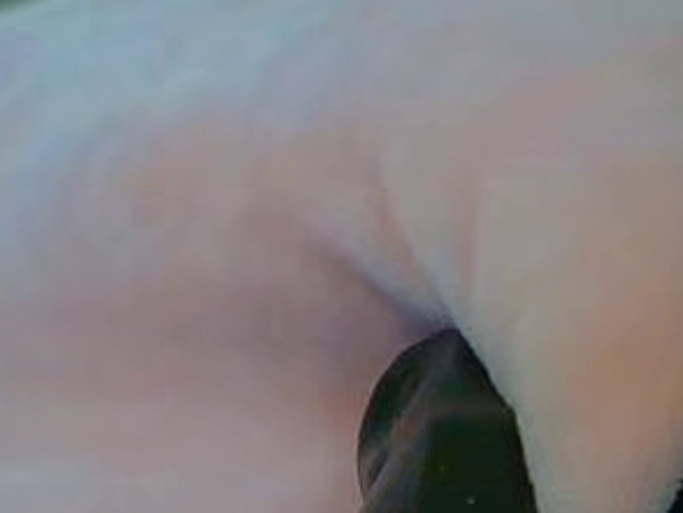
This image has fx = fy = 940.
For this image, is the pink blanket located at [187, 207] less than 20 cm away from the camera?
yes
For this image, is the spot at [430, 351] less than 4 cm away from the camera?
no
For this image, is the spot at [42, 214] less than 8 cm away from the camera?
no
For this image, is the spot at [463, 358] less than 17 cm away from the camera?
yes
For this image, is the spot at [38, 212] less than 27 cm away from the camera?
yes
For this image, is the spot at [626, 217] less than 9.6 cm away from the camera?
yes
